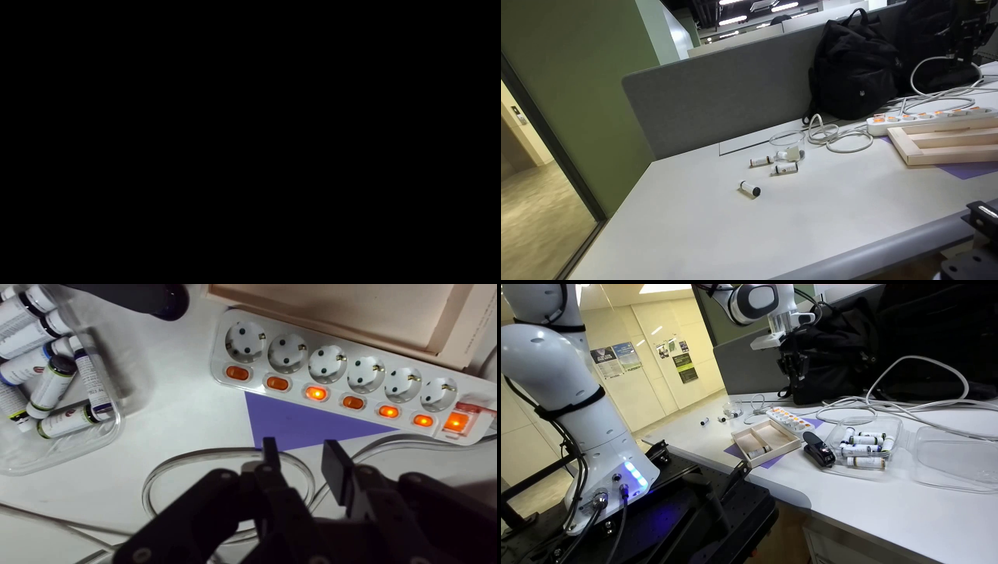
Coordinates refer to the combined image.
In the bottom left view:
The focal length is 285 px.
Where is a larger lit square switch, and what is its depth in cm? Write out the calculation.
Location: (456, 421)
Edge pixels: (453, 432), (460, 413)
Apparent size = sqrt((460 - 453)**2 + (432 - 413)**2) = 20 px
Physical size ~ 2.2 cm
Depth = focal length * physical size / apparent size = 285 * 2.2 / 20 = 31.4 cm
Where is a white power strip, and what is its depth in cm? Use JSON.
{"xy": [217, 364], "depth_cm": 27.8}
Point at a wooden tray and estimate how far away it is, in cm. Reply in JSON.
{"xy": [446, 322], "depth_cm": 29.7}
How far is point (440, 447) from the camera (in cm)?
35.9
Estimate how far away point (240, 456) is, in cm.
35.7
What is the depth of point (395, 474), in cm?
37.8
